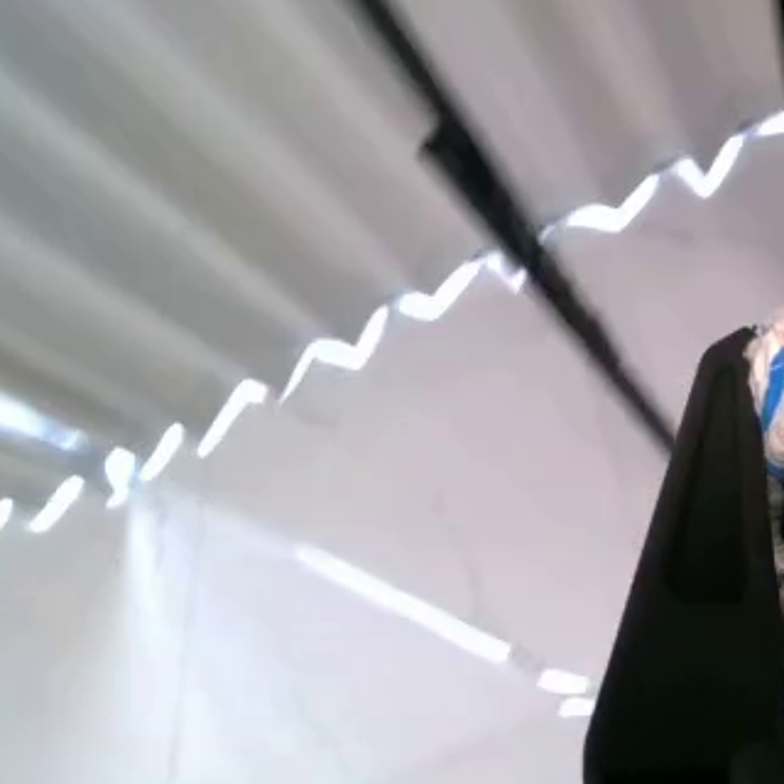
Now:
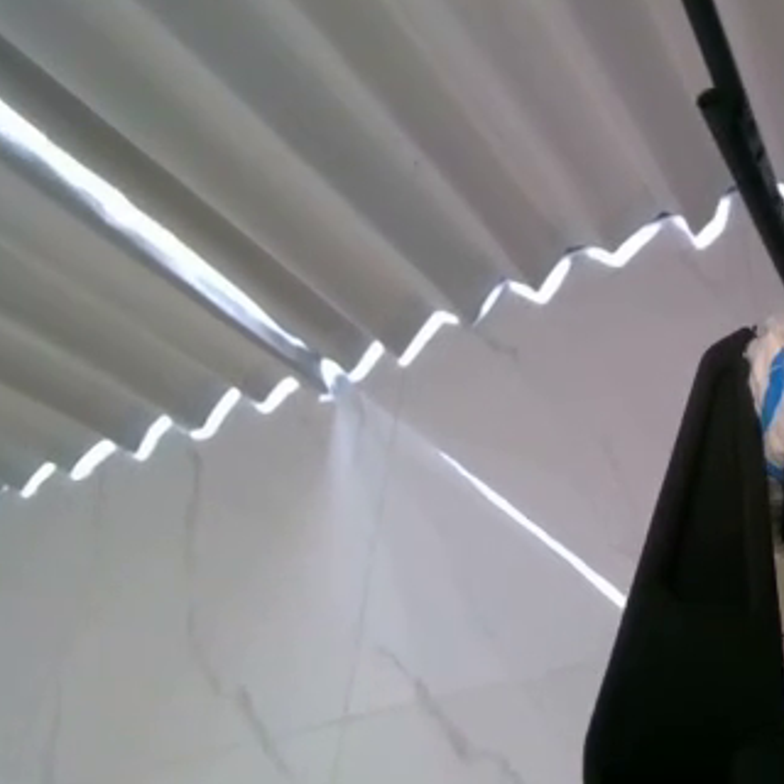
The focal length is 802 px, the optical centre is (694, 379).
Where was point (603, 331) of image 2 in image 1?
[426, 387]
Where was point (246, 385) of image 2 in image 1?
[19, 495]
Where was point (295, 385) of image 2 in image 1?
[77, 491]
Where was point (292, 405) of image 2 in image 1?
[74, 515]
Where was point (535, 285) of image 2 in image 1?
[351, 342]
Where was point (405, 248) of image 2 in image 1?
[187, 322]
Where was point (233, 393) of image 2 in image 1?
[4, 505]
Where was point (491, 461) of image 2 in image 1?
[314, 546]
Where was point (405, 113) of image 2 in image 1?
[159, 175]
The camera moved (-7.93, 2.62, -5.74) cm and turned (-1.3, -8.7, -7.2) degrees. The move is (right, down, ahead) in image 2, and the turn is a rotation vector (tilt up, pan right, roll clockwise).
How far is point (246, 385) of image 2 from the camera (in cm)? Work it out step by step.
In image 1: (19, 495)
Lens distortion: too large to triangulate
Depth ~ 174.3 cm
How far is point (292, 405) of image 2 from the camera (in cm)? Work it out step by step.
In image 1: (74, 515)
Lens distortion: small
Corrected for the turn = (74, 515) rotated by (1.3, 8.7, 7.2) degrees = (241, 420)
Shift in x = 241 - 292 = -51 px
Pixels from centre = 241 - 694 = -453 px
Depth = (focal length * move right - pixels from centre * move ahead) / shift = (802 * (-7.93) - (-453) * (-5.74)) / (-51) = (-6359.86 - 2600.22) / (-51) = -8960.08 / (-51) = 175.7 cm
